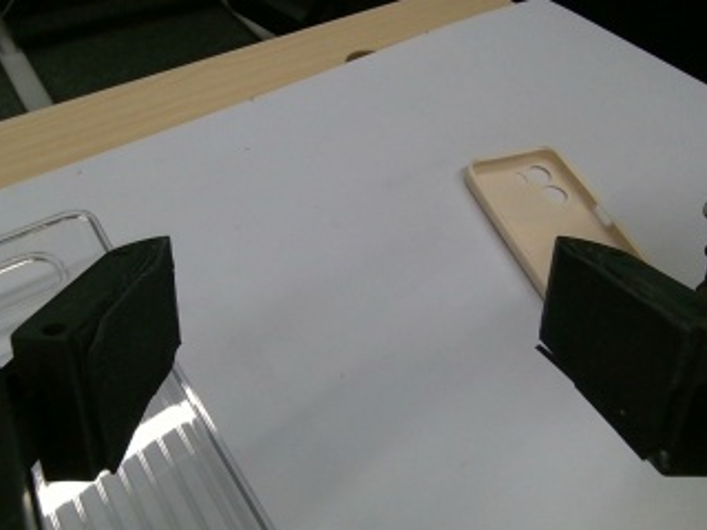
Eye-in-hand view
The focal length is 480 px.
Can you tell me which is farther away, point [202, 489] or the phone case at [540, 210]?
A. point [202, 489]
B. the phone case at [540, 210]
B

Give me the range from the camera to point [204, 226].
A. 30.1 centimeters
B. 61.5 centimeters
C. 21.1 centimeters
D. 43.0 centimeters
A

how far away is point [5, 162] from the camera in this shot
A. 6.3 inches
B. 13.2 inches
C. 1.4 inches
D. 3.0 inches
B

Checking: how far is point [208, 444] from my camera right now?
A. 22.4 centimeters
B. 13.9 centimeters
A

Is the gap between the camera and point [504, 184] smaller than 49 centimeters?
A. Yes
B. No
A

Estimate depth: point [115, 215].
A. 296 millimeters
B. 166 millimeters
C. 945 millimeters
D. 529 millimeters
A

